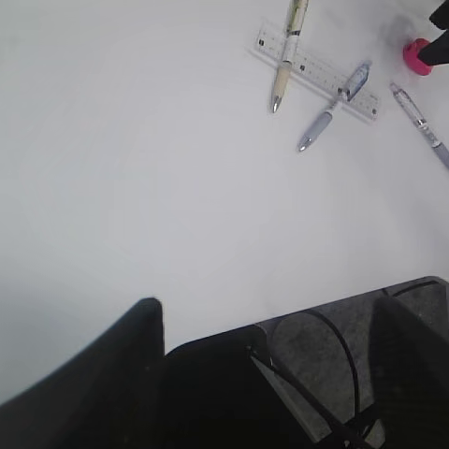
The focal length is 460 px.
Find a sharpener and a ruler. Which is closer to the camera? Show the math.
Sharpener: at (414, 53), depth ≈ 56.4 cm
Ruler: at (320, 75), depth ≈ 50.6 cm
Depths: 50.6 < 56.4
Closer: ruler
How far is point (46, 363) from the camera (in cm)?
34.4
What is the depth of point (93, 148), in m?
0.379
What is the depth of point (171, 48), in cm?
42.4
